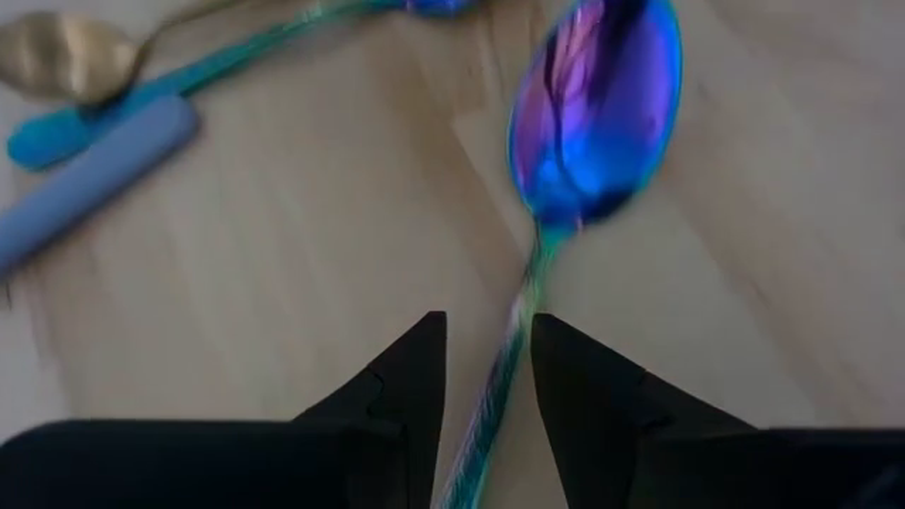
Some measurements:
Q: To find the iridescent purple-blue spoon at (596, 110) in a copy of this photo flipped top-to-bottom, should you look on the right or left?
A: right
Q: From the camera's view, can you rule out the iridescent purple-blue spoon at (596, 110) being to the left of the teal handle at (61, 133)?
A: yes
